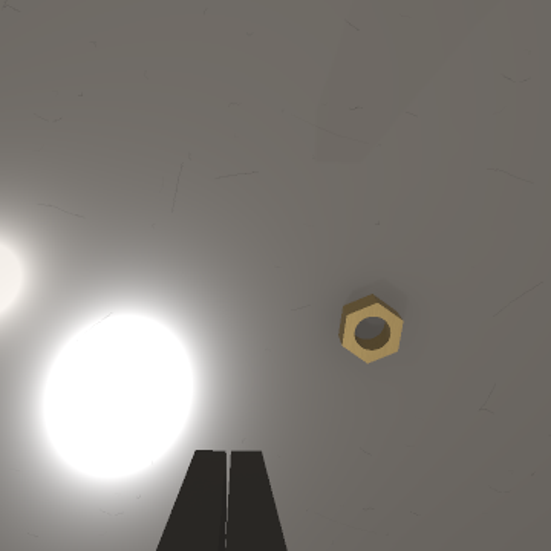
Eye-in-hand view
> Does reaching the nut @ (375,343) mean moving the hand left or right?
Right
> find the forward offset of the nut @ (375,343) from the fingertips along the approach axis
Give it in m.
About 0.094 m
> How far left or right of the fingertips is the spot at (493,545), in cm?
Right: 10.1 cm
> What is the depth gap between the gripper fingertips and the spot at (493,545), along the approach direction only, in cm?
About 10.1 cm
